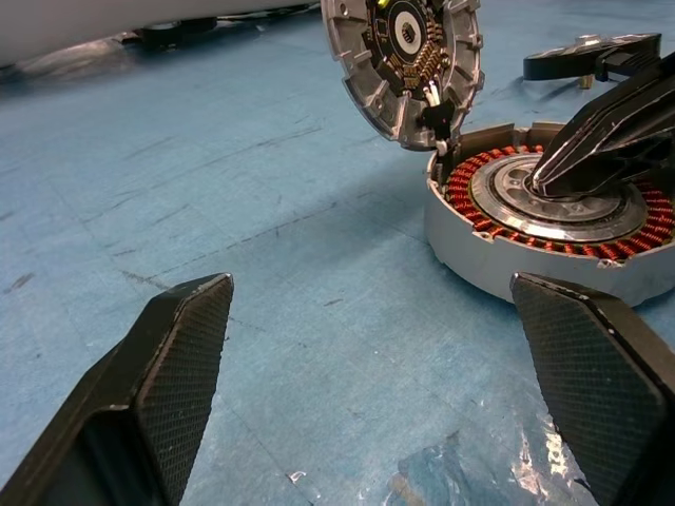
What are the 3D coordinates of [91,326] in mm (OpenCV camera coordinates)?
(-93, 27, 156)

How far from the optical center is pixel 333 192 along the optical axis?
0.216m

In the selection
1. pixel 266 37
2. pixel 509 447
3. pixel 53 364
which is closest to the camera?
pixel 509 447

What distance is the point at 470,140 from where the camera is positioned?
7.16 inches

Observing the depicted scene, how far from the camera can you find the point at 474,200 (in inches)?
6.17

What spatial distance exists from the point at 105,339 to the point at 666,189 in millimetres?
214

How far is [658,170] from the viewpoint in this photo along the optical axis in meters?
0.151

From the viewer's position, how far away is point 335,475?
109 mm

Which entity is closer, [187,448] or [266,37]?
[187,448]

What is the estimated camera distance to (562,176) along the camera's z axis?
0.480 feet

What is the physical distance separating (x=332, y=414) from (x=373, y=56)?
4.94 inches

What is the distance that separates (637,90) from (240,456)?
0.587 ft

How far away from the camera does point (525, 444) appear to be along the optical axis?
0.365ft

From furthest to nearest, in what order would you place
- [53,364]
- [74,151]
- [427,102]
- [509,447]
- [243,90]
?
[243,90]
[74,151]
[427,102]
[53,364]
[509,447]

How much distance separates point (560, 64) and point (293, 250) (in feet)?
0.788

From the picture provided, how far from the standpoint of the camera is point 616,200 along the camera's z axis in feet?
0.479

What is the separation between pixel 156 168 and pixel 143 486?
226 millimetres

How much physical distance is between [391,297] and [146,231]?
126 mm

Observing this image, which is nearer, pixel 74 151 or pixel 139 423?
pixel 139 423

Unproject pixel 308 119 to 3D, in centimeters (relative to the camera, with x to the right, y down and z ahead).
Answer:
(-2.0, -9.7, 29.4)

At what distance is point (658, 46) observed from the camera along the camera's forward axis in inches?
10.57

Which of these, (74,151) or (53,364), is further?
(74,151)

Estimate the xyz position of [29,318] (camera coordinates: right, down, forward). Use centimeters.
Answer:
(-12.2, 2.5, 16.2)
